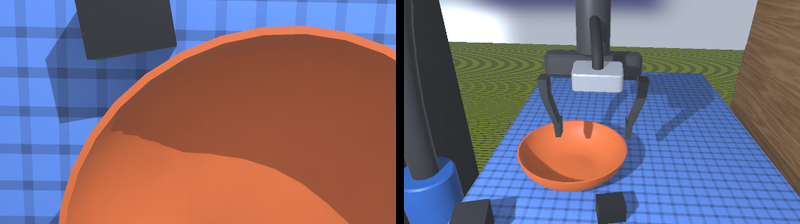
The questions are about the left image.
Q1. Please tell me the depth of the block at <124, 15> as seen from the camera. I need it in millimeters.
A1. 164

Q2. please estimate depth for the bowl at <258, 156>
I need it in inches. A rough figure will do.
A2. 8

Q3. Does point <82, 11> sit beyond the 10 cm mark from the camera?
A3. yes

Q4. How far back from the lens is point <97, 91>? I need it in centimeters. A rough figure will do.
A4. 20

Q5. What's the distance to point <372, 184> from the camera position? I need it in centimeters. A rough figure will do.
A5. 20

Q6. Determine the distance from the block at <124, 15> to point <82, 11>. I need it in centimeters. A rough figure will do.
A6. 2

